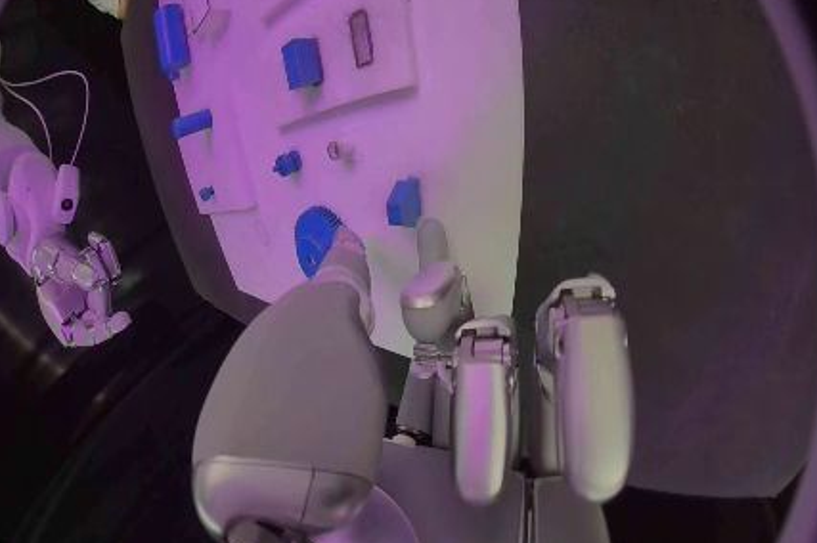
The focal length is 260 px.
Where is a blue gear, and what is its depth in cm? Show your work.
Pixel: (316, 226)
Opposite edges: (299, 262), (326, 209)
Apparent size = √((326 - 299)² + (262 - 209)²) = 59 px
Actual size ≈ 4.4 cm
Distance = focal length × actual size / apparent size = 260 × 4.4 / 59 = 19.4 cm
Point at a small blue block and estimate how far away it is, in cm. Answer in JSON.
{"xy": [402, 207], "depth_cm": 13.1}
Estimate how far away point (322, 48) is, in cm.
12.2
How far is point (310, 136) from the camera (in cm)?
16.6
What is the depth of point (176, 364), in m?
0.70
